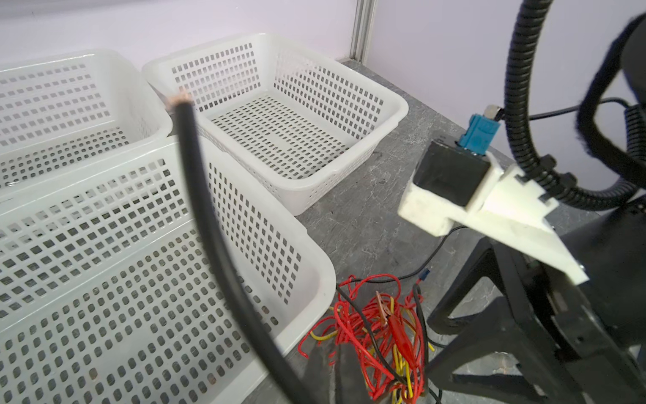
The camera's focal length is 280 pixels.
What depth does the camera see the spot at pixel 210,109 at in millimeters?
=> About 532 millimeters.
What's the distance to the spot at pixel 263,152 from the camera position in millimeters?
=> It's about 485 millimeters away.
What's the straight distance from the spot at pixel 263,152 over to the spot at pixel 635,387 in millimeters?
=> Just about 460 millimeters.
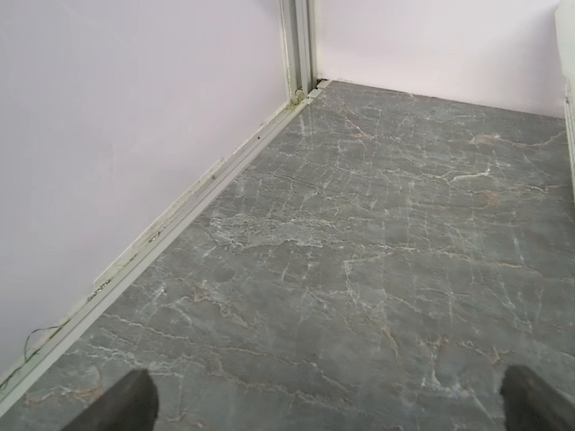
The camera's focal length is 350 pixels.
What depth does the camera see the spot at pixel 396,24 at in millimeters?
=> About 413 millimeters.
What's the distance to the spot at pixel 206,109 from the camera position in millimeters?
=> It's about 377 millimeters away.
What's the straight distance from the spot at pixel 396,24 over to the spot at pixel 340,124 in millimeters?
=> Just about 151 millimeters.
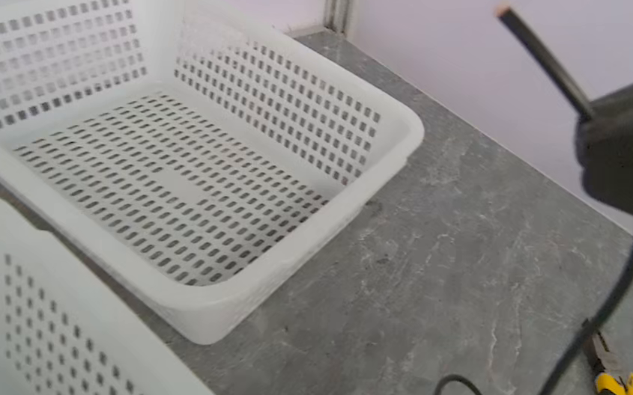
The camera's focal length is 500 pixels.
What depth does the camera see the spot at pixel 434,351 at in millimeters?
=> About 389 millimeters.
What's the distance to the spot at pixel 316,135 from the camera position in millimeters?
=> It's about 495 millimeters away.
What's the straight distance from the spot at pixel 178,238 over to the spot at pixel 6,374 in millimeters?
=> Just about 141 millimeters.
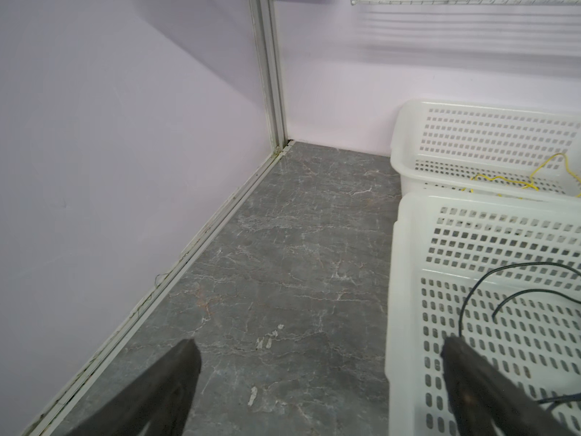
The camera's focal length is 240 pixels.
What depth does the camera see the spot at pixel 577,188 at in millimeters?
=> About 370 millimeters.
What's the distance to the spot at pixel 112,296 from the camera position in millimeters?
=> It's about 357 millimeters away.
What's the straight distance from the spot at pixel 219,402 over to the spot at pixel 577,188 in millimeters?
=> Just about 614 millimeters.
